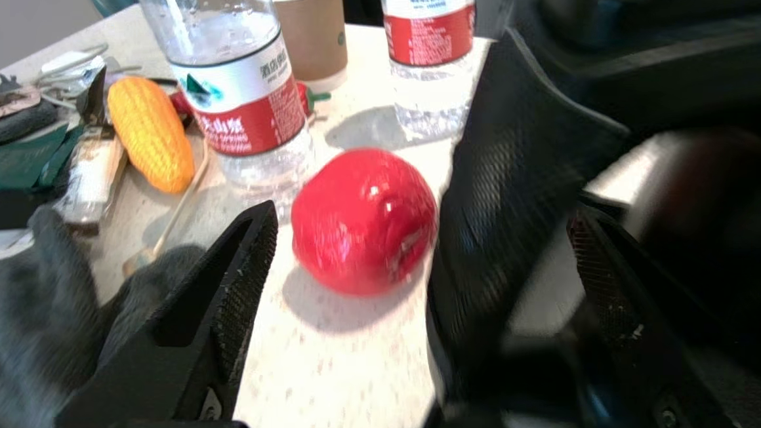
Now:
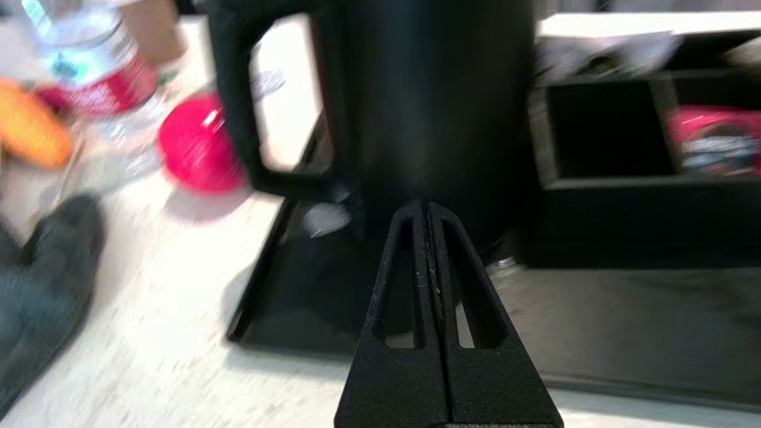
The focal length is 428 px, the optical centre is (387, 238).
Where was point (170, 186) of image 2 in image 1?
[297, 261]
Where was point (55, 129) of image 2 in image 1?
[179, 147]
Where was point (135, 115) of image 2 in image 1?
[274, 153]
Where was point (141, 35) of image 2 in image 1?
[300, 42]
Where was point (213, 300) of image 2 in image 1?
out of view
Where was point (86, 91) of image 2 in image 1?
[219, 117]
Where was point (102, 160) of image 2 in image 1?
[222, 196]
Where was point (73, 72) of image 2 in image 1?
[206, 93]
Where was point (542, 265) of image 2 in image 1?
out of view
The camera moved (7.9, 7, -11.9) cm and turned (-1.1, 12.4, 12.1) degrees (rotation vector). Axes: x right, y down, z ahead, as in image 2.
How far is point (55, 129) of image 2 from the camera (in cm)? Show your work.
In image 1: (179, 147)
Lens distortion: small
With the camera's turn undone = (179, 147) rotated by (1.1, -12.4, -12.1) degrees = (29, 188)
Disparity in y = 188 - 129 = 59 px
Pixels from centre = 188 - 238 = -50 px
Depth = (focal length * move down - pixels from centre * move ahead) / disparity = (428 * 7 - (-50) * (-11.9)) / 59 = (2996 - 595) / 59 = 2401 / 59 = 40.7 cm
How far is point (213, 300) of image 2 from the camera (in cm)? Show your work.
In image 1: out of view, so can't triangulate
Depth by eye ≈ 30.0 cm
